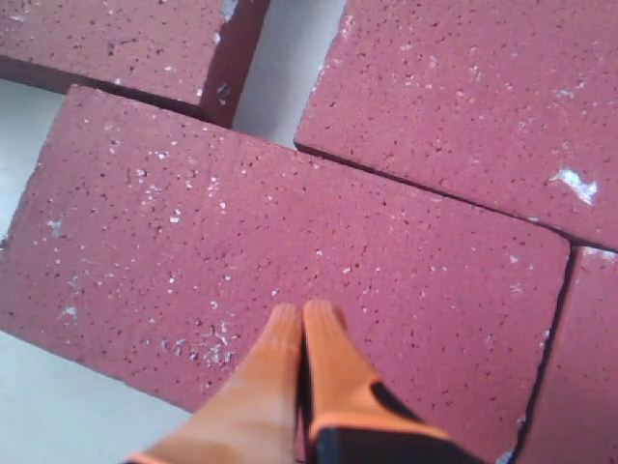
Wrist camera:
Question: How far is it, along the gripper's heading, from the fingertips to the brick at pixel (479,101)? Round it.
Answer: 10 centimeters

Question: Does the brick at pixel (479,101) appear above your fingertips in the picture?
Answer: Yes

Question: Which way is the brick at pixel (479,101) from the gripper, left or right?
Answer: Right

